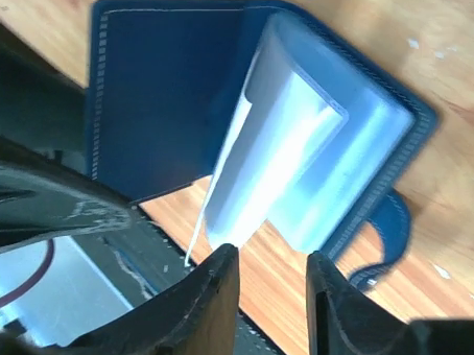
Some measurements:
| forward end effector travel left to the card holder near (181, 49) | 6 cm. |
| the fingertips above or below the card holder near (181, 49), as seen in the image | Below. |
